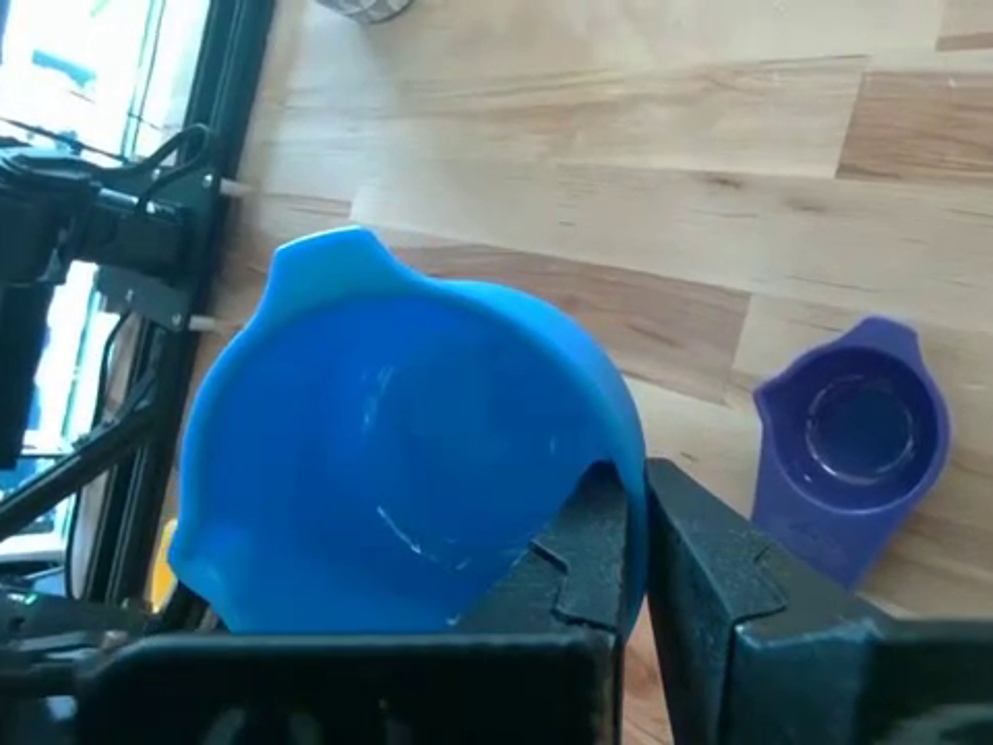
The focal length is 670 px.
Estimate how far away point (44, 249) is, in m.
0.442
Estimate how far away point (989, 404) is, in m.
0.200
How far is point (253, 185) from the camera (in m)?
0.510
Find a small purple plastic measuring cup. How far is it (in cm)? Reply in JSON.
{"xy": [855, 414], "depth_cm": 21.2}
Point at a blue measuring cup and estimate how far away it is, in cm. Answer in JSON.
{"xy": [414, 406], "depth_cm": 13.2}
